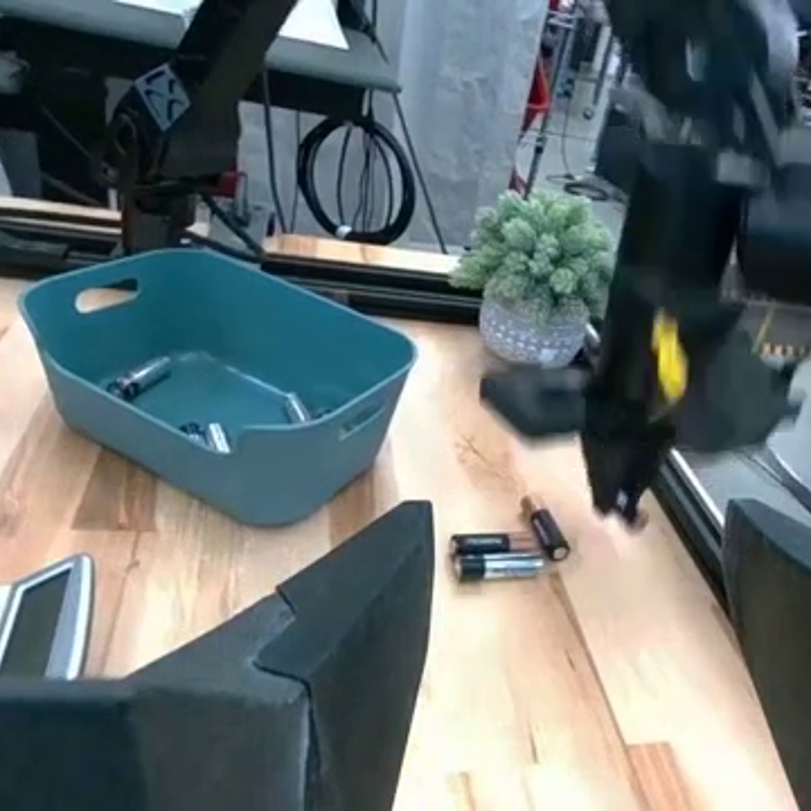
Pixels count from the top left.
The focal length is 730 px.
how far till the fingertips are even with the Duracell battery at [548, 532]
Close to 29.2 centimeters.

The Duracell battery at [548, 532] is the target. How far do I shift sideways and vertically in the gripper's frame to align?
You'd move 1.4 centimeters to the right and 17.1 centimeters down.

